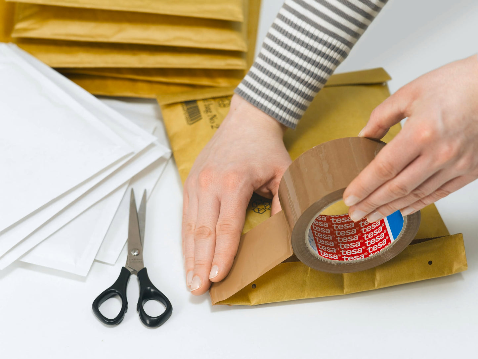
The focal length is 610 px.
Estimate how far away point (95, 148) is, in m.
0.60
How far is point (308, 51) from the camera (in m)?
0.57
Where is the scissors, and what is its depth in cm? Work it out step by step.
Location: (136, 270)
Edge pixels: (132, 189), (141, 321)
Span in pixels = √((141 - 132)² + (321 - 189)²) = 132 px
Real span ≈ 11.3 cm
Distance from the camera = focal length × real span / span in pixels = 610 × 11.3 / 132 = 52.2 cm
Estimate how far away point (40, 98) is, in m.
0.62
